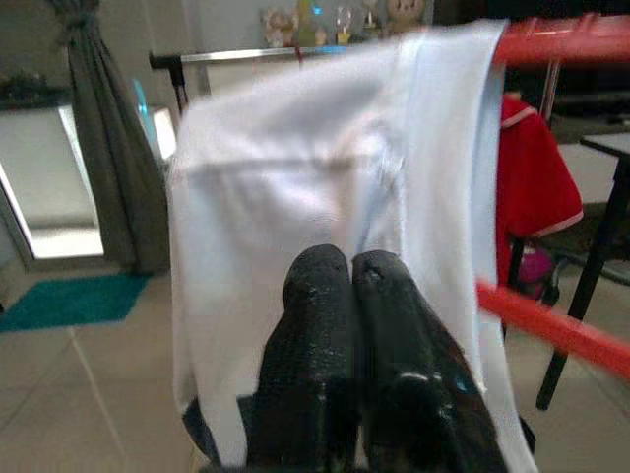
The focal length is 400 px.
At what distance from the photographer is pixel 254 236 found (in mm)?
127

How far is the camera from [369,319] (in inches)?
2.64

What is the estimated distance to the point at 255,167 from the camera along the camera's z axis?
12.4cm

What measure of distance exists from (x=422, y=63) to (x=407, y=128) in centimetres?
1.9

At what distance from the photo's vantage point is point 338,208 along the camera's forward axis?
0.114 meters

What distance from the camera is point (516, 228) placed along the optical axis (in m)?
0.745

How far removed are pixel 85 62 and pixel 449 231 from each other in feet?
4.935

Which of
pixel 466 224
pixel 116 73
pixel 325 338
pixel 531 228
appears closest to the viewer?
pixel 325 338

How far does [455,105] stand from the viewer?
0.110 m

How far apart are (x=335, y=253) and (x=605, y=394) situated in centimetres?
126.3

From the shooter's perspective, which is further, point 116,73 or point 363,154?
point 116,73

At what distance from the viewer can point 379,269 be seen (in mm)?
81

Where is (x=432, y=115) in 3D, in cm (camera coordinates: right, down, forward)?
(3.1, -3.4, 11.0)

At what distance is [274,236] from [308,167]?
0.077 feet

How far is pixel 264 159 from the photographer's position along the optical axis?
0.123m

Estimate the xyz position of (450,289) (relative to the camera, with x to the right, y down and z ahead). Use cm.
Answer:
(3.5, 1.4, 10.7)

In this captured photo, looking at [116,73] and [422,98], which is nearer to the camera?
[422,98]

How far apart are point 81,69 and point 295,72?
1.449m

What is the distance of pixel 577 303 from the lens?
0.878 meters

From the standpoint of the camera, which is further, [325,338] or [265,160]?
[265,160]

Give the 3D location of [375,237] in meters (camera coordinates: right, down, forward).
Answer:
(0.015, 0.000, 0.110)

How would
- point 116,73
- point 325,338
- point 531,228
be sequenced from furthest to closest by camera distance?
point 116,73, point 531,228, point 325,338
